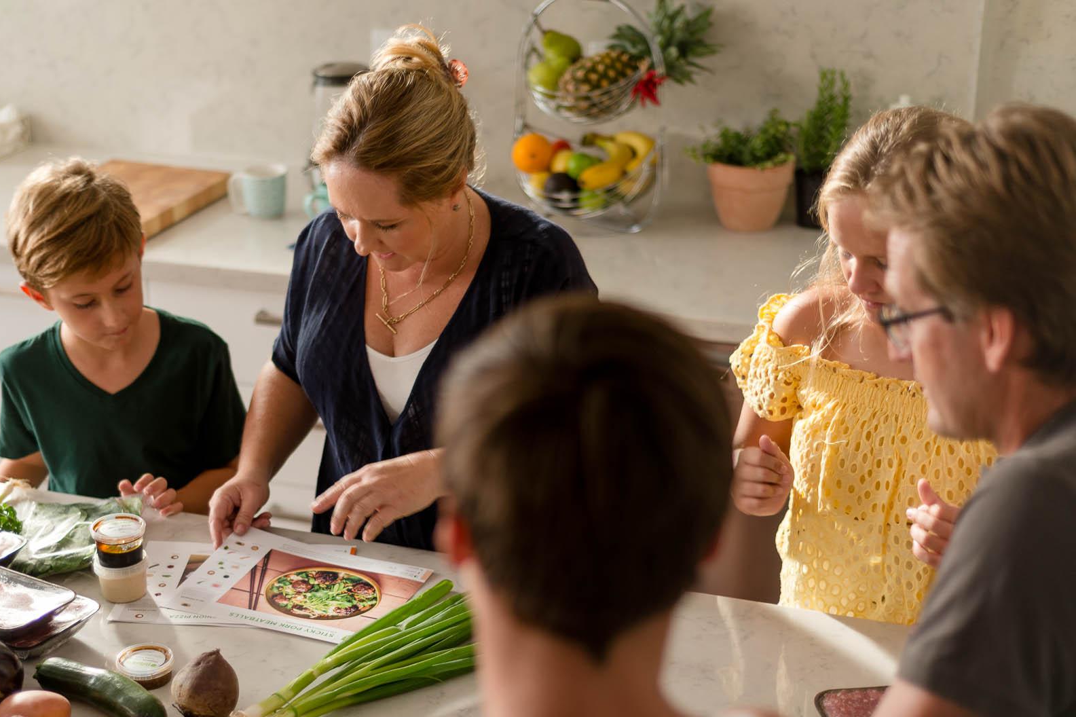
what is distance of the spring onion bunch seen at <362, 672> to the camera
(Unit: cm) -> approx. 210.6 cm
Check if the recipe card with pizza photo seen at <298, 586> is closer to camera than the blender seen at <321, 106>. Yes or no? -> yes
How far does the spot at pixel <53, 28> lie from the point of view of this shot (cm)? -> approx. 398.2 cm
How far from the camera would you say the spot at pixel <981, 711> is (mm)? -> approx. 1559 mm
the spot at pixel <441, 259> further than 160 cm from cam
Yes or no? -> yes
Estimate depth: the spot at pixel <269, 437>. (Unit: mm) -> approx. 2664 mm
